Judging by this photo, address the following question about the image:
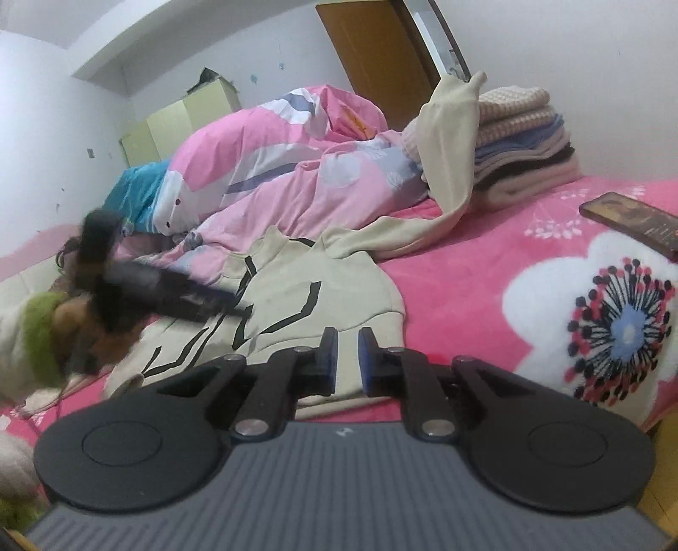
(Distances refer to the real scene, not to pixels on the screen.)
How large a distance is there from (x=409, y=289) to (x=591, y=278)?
0.578ft

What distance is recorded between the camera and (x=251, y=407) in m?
0.07

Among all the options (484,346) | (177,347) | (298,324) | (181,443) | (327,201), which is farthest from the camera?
(327,201)

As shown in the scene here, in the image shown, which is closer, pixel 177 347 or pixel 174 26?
pixel 177 347

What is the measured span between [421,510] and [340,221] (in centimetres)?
64.0

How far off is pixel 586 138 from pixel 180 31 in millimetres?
3556

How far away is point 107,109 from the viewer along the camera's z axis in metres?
2.03

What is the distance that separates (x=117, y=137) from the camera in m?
2.14

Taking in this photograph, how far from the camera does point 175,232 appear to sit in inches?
39.06

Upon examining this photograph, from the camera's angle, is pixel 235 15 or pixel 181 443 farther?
pixel 235 15

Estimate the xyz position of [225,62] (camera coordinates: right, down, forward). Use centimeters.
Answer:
(-115.7, -196.8, 244.0)

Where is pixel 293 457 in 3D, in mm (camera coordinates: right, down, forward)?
(-10, 35, 50)

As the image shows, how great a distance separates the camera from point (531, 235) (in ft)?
0.98

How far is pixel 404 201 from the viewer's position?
0.65 metres

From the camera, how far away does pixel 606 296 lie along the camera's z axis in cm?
16.1

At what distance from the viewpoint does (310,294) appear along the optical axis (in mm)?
383

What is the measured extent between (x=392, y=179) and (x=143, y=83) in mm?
3316

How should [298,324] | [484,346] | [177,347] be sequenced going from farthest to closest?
[177,347], [298,324], [484,346]

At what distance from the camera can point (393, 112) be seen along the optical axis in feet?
7.69

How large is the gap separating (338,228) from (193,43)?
315.2 centimetres

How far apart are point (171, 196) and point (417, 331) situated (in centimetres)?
98.8

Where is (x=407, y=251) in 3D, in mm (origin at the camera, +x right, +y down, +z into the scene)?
(78, -18, 397)
